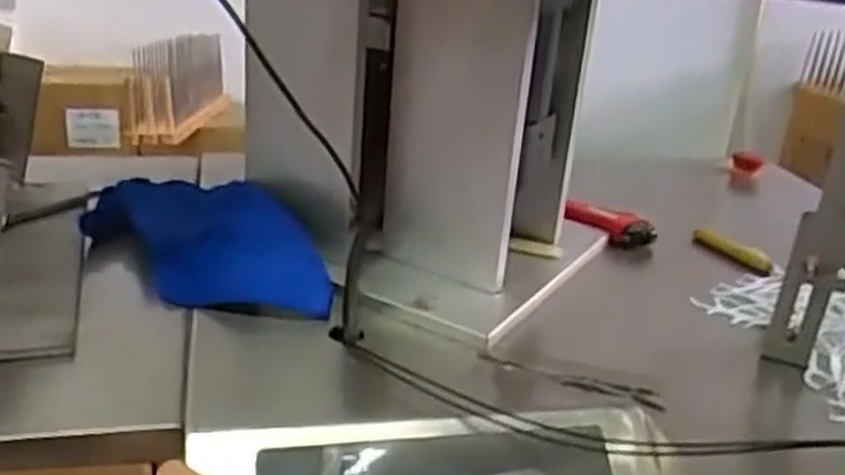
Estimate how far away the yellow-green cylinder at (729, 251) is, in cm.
74.8
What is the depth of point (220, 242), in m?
0.609
